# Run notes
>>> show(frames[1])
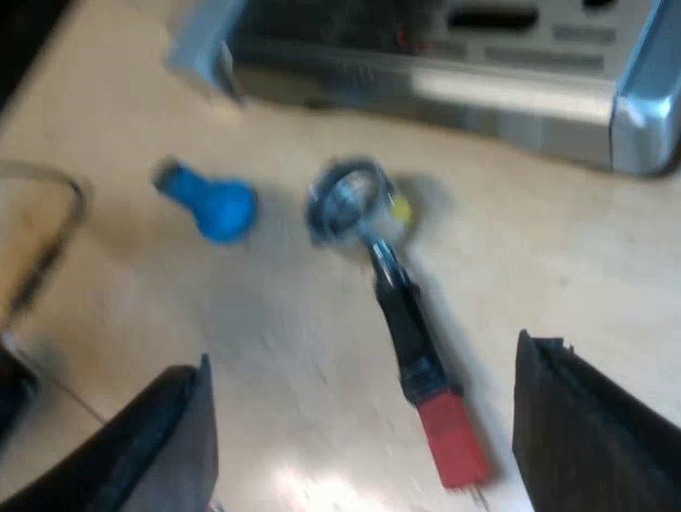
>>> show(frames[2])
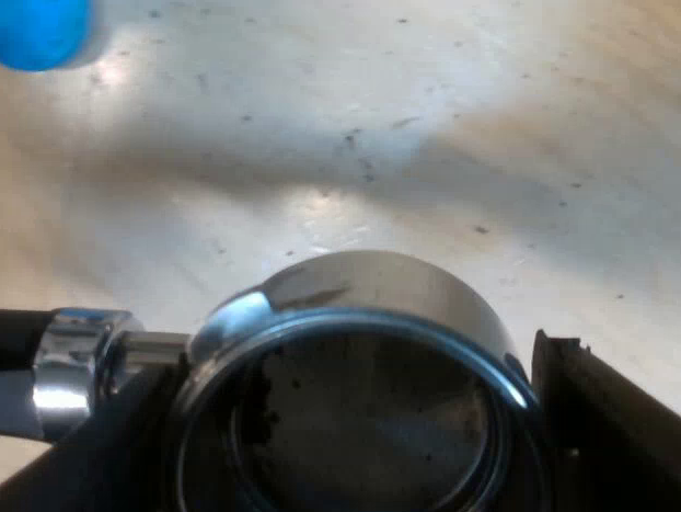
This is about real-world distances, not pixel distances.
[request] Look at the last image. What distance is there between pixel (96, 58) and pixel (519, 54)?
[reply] 14.5 centimeters
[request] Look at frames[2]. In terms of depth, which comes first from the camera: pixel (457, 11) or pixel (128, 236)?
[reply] Pixel (457, 11)
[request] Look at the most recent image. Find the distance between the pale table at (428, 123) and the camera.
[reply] 21.5 centimeters
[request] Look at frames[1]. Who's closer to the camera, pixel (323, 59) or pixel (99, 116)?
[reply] Pixel (323, 59)
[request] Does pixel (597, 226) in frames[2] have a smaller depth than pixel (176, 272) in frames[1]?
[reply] Yes
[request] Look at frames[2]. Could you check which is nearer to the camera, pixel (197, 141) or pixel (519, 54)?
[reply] Pixel (519, 54)
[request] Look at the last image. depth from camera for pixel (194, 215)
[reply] 24.8 centimeters
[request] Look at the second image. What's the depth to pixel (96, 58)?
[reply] 24.0 centimeters
